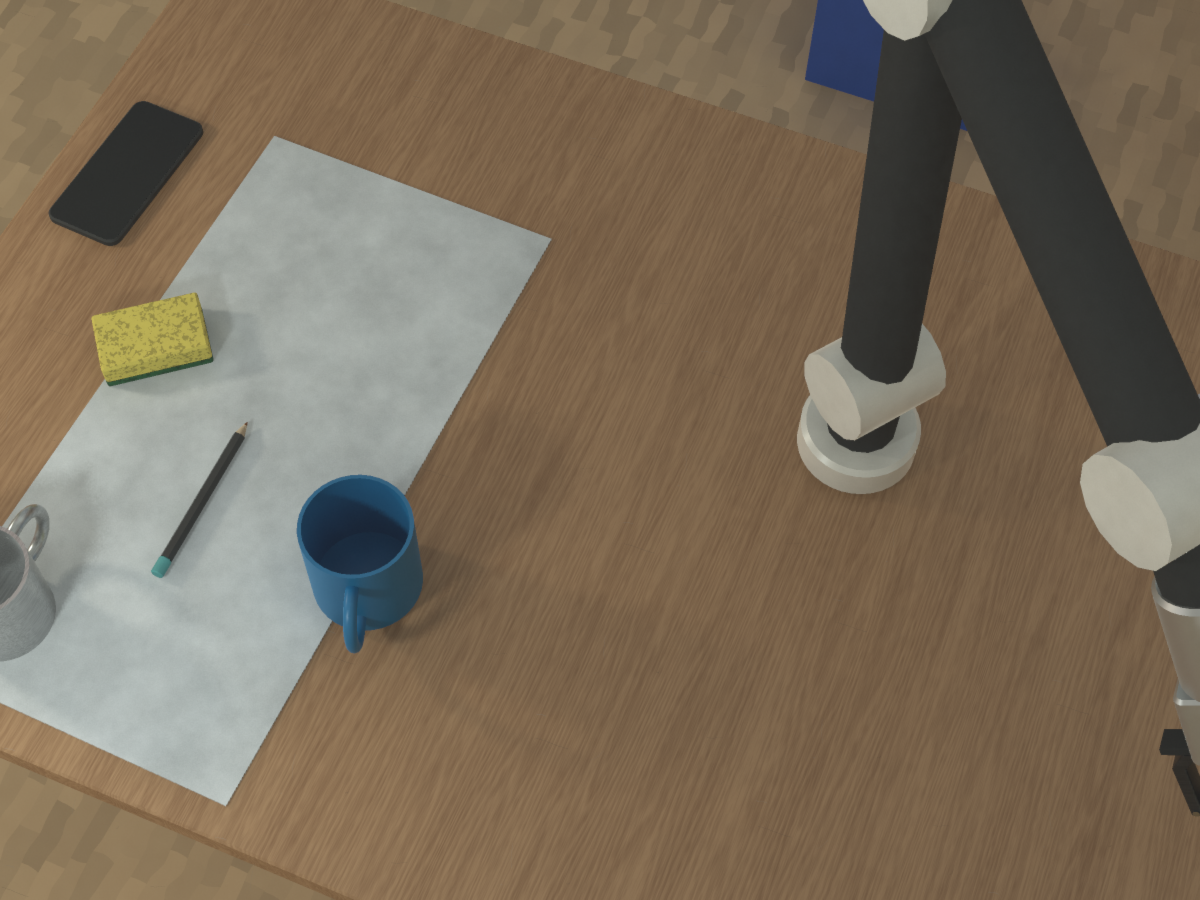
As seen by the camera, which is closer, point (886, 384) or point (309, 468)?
point (886, 384)

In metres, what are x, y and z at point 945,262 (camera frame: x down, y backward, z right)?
(-0.161, -1.537, 0.297)

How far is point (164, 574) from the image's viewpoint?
1.37 m

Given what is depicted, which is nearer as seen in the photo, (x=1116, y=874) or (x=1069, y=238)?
(x=1069, y=238)

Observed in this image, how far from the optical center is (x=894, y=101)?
1.09 metres

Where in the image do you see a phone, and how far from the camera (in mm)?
(126, 173), 1563 mm

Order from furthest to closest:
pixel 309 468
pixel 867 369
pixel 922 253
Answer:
1. pixel 309 468
2. pixel 867 369
3. pixel 922 253

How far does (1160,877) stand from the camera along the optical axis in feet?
4.17

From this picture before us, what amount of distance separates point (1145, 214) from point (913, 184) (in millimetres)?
1611

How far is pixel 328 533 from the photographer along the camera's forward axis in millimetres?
1367

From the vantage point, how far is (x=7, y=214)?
2.60m

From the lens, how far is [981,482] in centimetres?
142.9

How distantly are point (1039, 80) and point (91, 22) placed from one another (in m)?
2.12

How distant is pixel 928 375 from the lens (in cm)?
133.0

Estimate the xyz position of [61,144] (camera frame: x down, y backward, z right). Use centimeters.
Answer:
(-45.5, -266.2, -80.3)

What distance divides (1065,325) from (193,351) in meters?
0.75

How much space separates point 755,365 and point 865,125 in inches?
51.84

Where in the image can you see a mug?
(34,591)

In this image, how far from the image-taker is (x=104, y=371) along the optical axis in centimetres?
144.1
